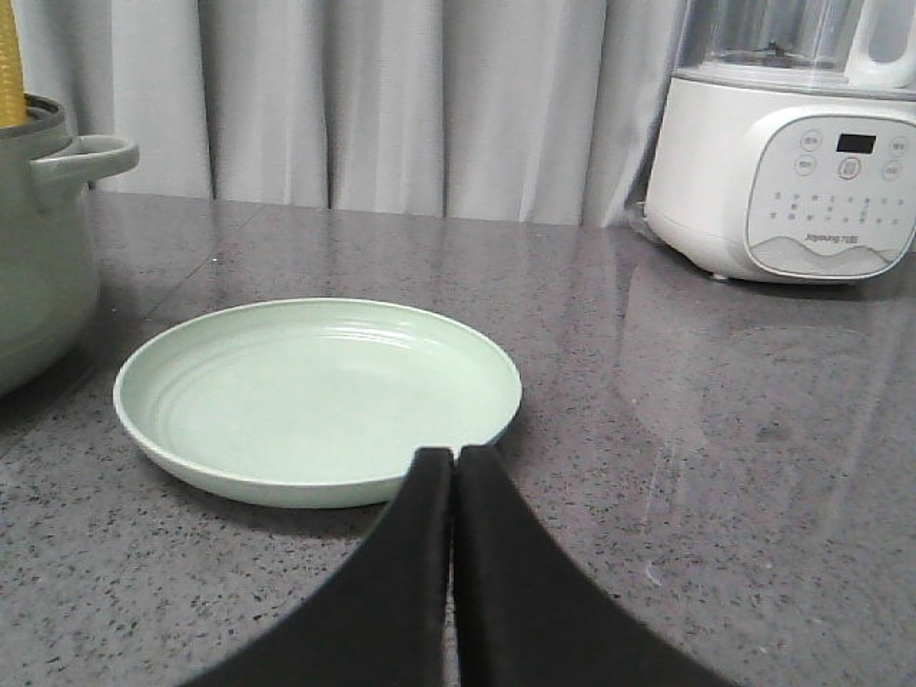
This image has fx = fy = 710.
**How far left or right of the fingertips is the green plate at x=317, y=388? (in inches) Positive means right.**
-2.9

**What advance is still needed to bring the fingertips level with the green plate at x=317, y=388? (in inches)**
9.7

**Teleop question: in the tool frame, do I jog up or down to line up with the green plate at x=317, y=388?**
down

